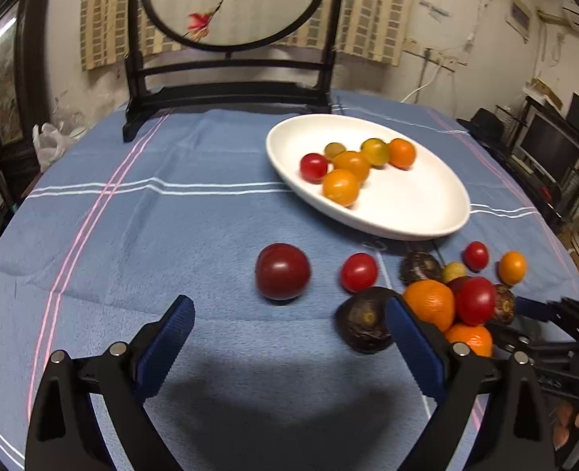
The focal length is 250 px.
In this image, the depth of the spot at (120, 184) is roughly 23.4 cm.
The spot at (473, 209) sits 27.8 cm from the camera.
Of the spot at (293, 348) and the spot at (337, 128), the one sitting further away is the spot at (337, 128).
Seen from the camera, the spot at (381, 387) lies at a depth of 12.9 cm.
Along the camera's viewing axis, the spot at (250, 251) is 19.5 cm out.
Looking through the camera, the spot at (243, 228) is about 21.1 cm away.
